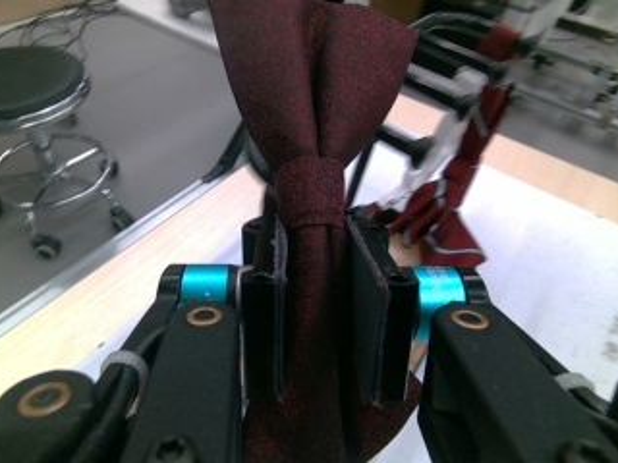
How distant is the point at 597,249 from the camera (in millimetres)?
409

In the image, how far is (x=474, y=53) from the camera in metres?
0.24

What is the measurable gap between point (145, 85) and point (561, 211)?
1667 millimetres

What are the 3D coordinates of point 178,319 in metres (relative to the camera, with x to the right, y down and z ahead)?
(-0.020, 0.013, 0.062)

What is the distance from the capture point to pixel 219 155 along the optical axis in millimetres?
1448

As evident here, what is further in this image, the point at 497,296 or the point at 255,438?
the point at 497,296

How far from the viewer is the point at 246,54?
9.5cm

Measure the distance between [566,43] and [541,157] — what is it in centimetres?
263.7

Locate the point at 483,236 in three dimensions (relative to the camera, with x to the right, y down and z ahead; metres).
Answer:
(0.160, 0.004, 0.400)

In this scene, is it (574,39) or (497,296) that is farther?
(574,39)

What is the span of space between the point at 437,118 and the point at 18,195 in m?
1.18

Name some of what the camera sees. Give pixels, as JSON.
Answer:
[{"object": "dark red bow tie", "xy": [317, 107]}]

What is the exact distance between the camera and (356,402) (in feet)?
0.28

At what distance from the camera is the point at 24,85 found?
2.834ft

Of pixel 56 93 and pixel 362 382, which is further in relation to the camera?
pixel 56 93

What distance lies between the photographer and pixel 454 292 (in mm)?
76

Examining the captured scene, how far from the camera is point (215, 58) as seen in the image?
192.3 cm

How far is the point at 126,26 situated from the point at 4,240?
144.1 cm
